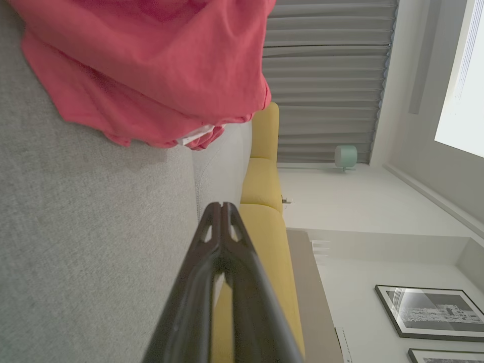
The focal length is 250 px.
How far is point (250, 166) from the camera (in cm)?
251.7
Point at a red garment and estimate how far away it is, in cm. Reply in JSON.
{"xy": [145, 64], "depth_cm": 10.4}
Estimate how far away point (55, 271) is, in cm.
14.0
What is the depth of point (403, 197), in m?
2.511
